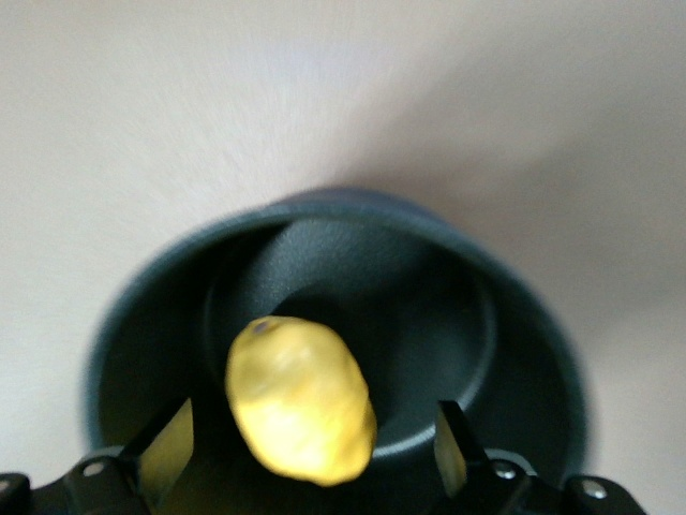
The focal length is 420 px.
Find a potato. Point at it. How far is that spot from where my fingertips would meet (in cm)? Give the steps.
Where the fingertips would meet: pixel (318, 410), depth ≈ 16.4 cm
Potato: pixel (301, 398), depth ≈ 17.1 cm
Ahead = object depth - fingertip depth = 17.1 - 16.4 = 0.7 cm
Right of the fingertips ≈ -0.7 cm
Down from the fingertips ≈ -0.2 cm
Total distance = sqrt(ahead^2 + right^2 + down^2) = sqrt(0.7^2 + (-0.7)^2 + (-0.2)^2) = 1.0 cm
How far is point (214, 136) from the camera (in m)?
0.199
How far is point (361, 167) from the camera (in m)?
0.198
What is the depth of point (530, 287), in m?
0.205
